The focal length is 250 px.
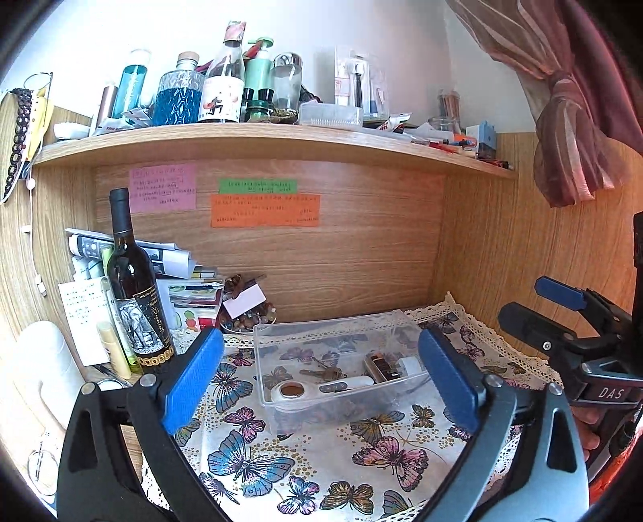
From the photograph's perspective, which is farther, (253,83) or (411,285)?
(411,285)

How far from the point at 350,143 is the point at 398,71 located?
396 millimetres

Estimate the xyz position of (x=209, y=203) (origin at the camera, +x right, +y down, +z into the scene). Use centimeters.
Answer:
(-20.5, -10.1, 40.8)

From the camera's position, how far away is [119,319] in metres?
0.264

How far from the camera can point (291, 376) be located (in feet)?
1.140

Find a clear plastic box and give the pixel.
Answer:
[342, 361]

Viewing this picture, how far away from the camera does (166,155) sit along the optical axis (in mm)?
291

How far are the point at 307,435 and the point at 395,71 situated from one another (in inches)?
27.51

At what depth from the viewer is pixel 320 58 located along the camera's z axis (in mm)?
387

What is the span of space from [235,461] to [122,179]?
19.27 inches

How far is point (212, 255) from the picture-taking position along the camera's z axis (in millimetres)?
439

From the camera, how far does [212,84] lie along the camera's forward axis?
0.663 ft

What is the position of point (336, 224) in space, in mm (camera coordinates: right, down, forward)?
(30, -71, 493)

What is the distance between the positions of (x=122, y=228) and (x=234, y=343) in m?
0.253

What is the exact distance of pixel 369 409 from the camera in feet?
0.867

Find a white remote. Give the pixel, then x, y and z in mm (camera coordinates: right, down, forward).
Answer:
(345, 384), at (33, 175, 313)

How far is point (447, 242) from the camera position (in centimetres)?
54.2

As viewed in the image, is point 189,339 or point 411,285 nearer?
point 189,339

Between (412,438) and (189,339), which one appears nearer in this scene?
(412,438)
